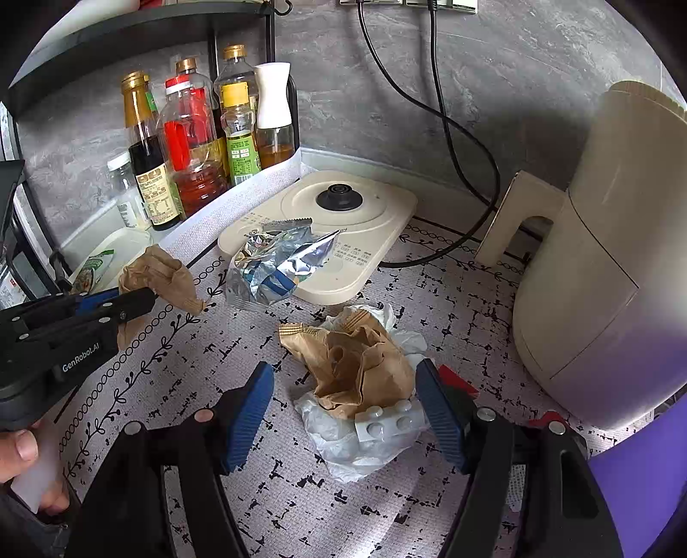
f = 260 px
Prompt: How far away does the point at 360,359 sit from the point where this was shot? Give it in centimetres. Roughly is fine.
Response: Somewhere near 15 centimetres.

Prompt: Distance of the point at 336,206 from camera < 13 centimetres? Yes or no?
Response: No.

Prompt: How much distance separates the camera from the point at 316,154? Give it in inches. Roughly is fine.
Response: 15 inches.

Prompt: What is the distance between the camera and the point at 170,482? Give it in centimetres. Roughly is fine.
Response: Its depth is about 12 centimetres.

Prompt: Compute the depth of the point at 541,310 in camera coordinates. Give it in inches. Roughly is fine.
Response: The camera is 7 inches from the point at 541,310.

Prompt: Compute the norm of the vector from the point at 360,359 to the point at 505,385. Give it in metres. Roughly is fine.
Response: 0.14 metres or so.

